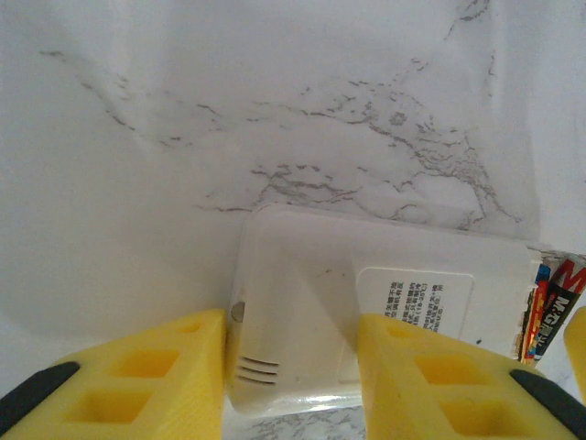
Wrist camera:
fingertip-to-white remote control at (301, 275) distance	2 cm
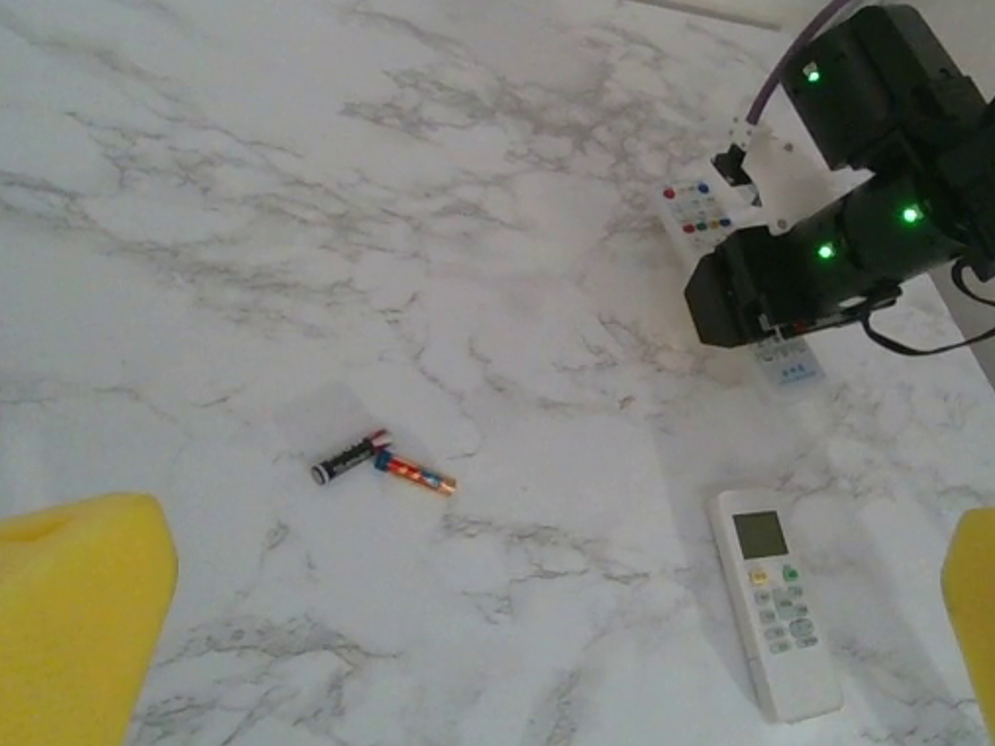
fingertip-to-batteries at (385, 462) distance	31 cm
